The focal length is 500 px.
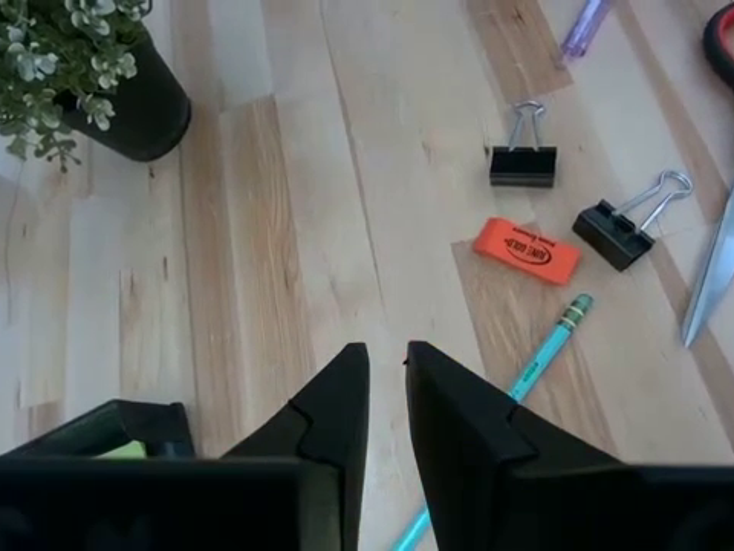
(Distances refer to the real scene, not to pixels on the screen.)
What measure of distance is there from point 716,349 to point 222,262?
0.264 m

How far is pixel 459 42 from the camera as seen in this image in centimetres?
31.6

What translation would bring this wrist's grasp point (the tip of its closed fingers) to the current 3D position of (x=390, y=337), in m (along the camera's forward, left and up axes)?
(0.156, -0.007, -0.013)

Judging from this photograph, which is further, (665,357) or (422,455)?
(665,357)

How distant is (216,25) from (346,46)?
0.395 ft

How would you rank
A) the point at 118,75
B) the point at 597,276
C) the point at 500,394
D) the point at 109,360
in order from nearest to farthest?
the point at 500,394 → the point at 118,75 → the point at 597,276 → the point at 109,360

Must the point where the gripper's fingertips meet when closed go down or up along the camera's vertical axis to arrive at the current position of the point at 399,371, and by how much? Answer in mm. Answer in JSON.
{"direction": "down", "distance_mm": 30}

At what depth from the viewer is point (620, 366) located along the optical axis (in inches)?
9.14

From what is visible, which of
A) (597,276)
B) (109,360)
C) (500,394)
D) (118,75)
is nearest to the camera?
(500,394)

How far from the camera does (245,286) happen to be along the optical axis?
300 millimetres

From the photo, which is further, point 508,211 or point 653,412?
point 508,211

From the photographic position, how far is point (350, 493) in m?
0.065

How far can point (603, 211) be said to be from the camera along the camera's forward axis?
25.2 cm

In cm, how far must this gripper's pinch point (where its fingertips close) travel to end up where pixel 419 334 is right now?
15.4

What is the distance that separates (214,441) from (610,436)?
0.202m

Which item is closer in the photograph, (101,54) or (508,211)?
(101,54)

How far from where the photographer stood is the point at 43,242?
36.1 cm

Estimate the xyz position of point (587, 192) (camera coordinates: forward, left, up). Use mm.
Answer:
(263, -115, 43)

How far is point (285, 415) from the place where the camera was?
7.1cm

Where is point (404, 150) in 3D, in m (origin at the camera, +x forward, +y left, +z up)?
(0.301, -0.022, 0.075)

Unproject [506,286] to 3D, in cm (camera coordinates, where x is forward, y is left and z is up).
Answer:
(25.8, -7.2, -0.6)

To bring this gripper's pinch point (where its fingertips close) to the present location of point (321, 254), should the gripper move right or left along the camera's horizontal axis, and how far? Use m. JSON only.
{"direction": "left", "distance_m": 0.032}

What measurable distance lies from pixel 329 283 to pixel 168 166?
160mm

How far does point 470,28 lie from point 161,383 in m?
0.293

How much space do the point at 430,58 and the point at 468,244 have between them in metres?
0.130

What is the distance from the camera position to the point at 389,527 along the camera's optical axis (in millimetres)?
236

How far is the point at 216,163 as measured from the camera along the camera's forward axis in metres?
0.339
